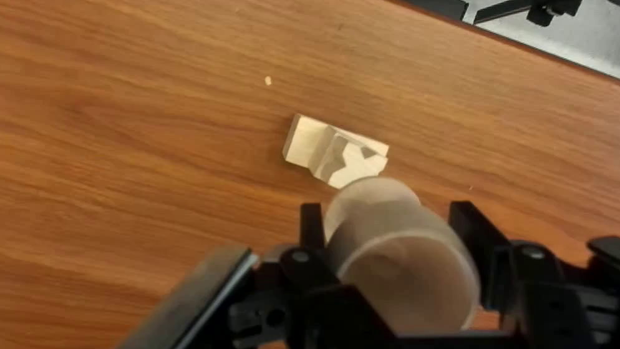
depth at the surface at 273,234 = 32.4 cm
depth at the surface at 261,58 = 30.5 cm
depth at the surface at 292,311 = 11.6 cm
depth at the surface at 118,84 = 29.5 cm
